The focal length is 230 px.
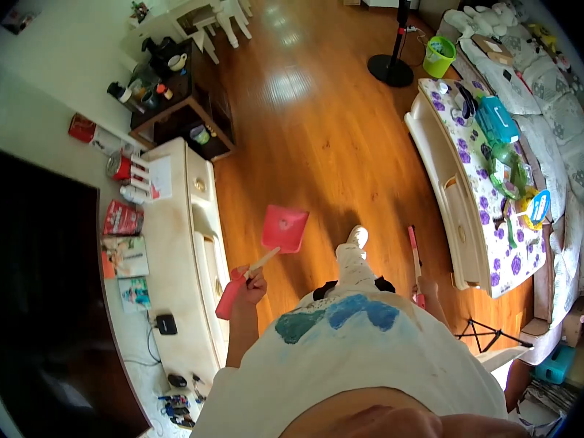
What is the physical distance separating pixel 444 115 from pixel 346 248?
89.0cm

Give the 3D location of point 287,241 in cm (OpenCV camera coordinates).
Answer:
(-2.4, 11.6, 116.4)

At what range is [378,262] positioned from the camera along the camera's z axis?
125.9 centimetres

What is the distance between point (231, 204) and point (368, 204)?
872mm

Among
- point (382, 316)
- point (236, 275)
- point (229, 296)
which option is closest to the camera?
point (382, 316)

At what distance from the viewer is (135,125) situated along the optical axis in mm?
891

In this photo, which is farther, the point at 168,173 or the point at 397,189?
the point at 397,189

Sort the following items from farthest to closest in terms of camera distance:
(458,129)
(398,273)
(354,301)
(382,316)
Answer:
(398,273), (458,129), (354,301), (382,316)

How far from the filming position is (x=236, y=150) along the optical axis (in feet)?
4.96

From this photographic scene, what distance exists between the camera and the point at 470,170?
80.4cm

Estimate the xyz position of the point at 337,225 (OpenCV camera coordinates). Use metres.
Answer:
(0.270, 0.037, 1.319)

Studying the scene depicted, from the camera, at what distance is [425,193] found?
4.193ft

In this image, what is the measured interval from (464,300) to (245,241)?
1544 mm

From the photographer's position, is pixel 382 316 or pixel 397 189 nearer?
pixel 382 316

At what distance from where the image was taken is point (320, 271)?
49.42 inches

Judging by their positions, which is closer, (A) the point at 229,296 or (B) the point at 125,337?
(A) the point at 229,296

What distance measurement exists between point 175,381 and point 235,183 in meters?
1.26

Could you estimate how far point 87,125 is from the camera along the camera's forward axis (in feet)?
2.20

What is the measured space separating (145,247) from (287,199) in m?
0.88

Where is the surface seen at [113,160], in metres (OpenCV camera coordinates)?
(-0.893, -0.309, 0.842)

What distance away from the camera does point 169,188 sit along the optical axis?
3.194ft

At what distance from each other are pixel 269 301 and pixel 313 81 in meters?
1.58

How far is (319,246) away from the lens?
1285 mm
